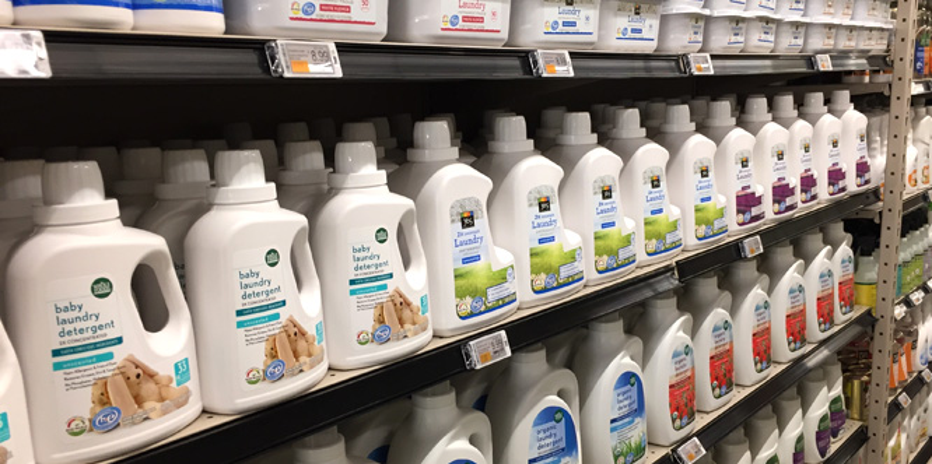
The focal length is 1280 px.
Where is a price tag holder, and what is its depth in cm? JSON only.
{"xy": [304, 59], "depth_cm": 136.3}
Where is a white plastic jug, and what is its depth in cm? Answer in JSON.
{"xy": [370, 266], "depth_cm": 150.2}
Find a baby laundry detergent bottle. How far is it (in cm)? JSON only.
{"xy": [252, 292], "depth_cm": 136.8}
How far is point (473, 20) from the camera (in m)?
1.591
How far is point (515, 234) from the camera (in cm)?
177.0
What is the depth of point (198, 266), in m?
1.356
